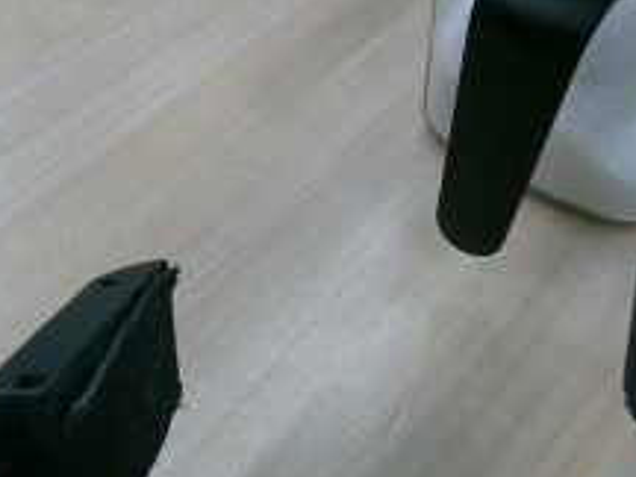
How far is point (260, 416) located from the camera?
0.449ft

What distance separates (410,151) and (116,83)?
92mm

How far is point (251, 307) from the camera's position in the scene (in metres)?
0.152

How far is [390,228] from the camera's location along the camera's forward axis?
0.162 metres

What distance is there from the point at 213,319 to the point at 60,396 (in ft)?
0.279

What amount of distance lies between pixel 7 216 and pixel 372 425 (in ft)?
0.359

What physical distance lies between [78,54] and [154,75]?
0.028 meters

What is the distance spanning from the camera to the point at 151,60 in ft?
0.666

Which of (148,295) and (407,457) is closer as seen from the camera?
(148,295)

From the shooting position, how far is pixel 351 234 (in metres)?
0.162

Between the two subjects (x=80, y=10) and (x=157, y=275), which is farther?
(x=80, y=10)

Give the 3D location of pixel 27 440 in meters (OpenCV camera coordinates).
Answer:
(-0.029, 0.020, 0.065)

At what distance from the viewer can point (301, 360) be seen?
14.4 cm

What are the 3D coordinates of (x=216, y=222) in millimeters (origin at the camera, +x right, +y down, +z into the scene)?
(-26, -4, 166)

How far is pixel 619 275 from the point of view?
0.494 ft

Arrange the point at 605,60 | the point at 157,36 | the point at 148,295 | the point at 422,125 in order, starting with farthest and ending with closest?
1. the point at 157,36
2. the point at 422,125
3. the point at 605,60
4. the point at 148,295

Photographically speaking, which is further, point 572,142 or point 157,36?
point 157,36

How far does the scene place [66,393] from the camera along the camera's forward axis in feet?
0.220

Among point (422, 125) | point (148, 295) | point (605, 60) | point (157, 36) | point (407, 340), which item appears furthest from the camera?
point (157, 36)

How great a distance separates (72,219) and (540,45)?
0.124m

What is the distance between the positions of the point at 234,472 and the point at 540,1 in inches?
4.12

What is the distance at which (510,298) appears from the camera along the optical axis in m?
0.149

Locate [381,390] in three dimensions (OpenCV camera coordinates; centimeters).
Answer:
(1.4, 3.3, 13.8)
